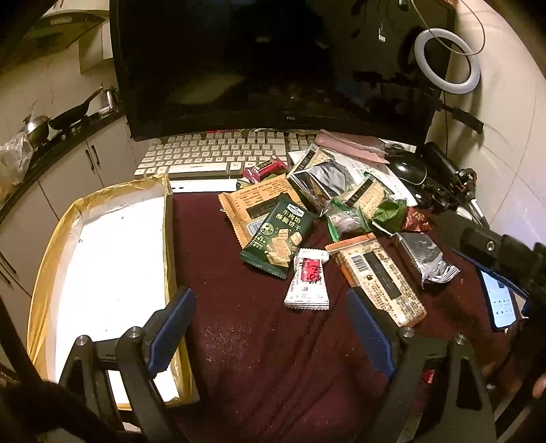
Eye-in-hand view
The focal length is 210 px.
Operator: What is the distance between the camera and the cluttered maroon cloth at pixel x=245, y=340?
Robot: The cluttered maroon cloth at pixel x=245, y=340 appears at a camera distance of 0.159 m.
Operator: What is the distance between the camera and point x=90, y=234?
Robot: Point x=90, y=234 appears at a camera distance of 0.230 m.
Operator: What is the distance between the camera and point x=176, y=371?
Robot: Point x=176, y=371 appears at a camera distance of 0.107 m.
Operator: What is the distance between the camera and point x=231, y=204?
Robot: Point x=231, y=204 appears at a camera distance of 0.238 m.
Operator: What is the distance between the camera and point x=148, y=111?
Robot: Point x=148, y=111 appears at a camera distance of 0.332 m.
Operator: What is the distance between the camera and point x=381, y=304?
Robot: Point x=381, y=304 appears at a camera distance of 0.165 m.
